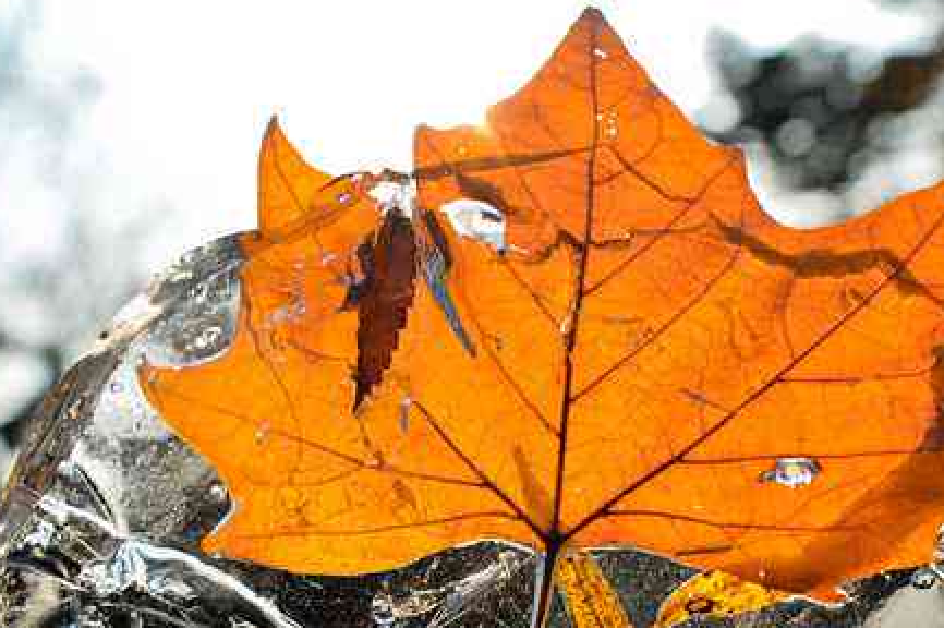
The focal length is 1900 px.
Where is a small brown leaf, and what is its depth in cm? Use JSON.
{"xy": [382, 299], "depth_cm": 32.6}
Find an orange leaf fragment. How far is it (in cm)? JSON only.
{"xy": [594, 352], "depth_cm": 32.6}
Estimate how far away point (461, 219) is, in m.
0.32
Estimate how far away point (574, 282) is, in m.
0.32
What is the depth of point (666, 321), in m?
0.33
